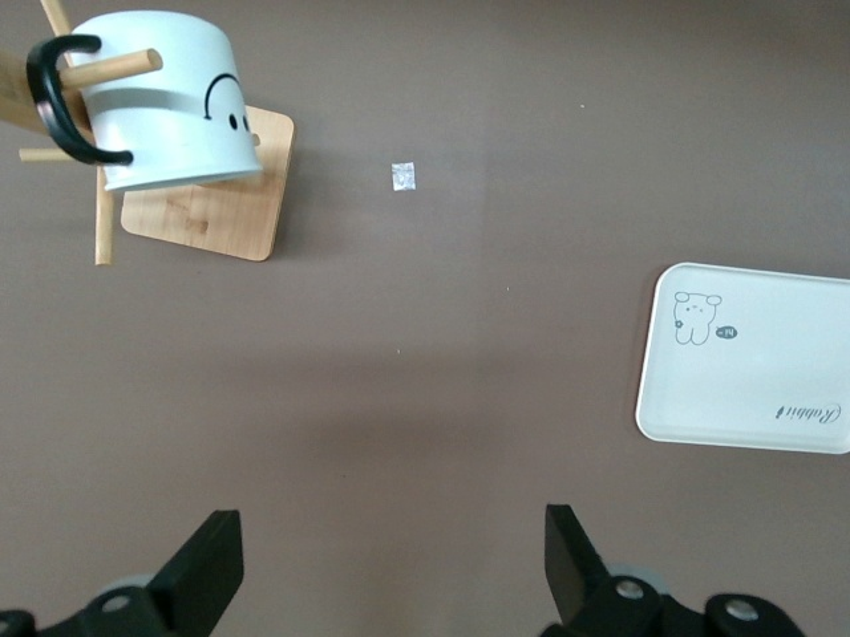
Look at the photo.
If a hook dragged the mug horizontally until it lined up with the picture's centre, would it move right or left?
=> right
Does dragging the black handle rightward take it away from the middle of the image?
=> no
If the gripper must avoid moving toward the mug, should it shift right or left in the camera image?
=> right
